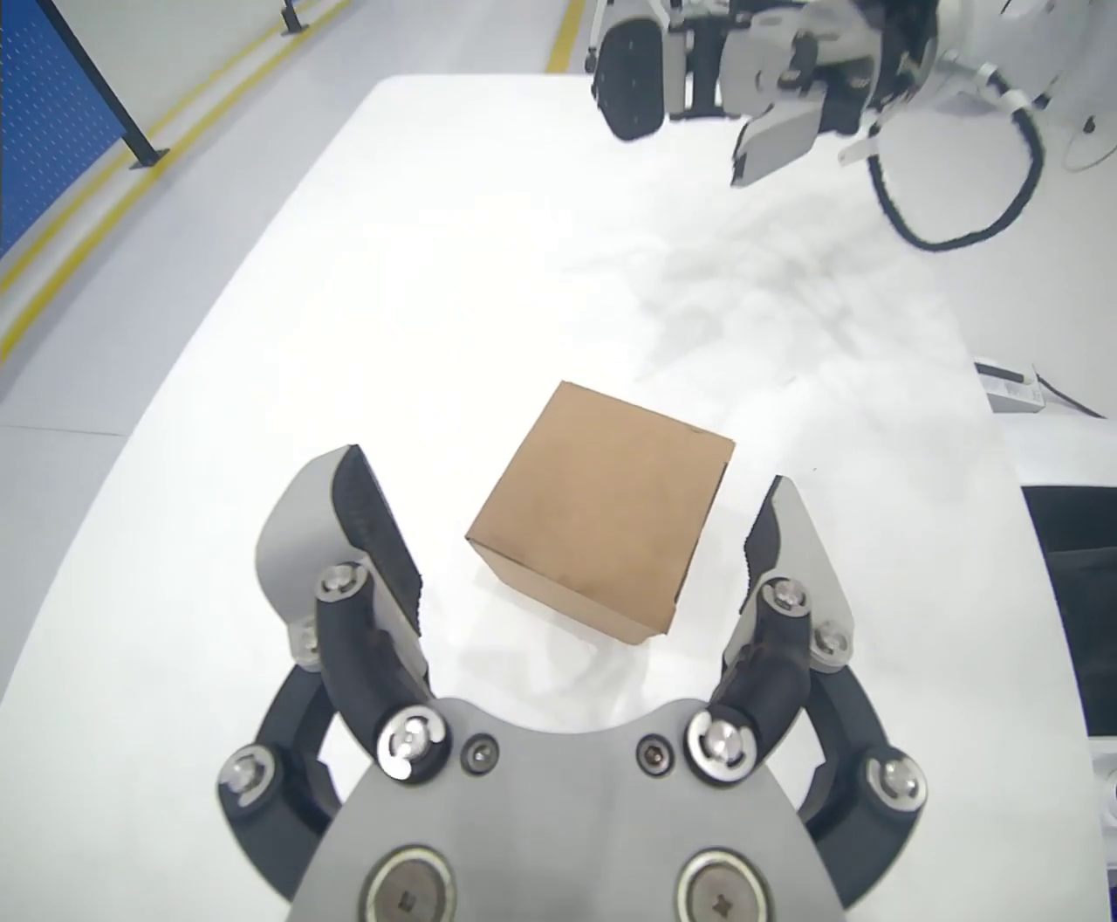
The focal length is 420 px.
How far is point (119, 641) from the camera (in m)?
0.212
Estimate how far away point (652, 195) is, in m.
0.377
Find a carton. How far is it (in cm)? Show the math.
Pixel: (602, 513)
Endpoints: (500, 477), (696, 548)
Size in pixels = √((696 - 500)² + (548 - 477)²) = 208 px
True size ≈ 7.9 cm
Distance from the camera = focal length × true size / size in pixels = 420 × 7.9 / 208 = 16.0 cm
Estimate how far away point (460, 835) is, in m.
0.050
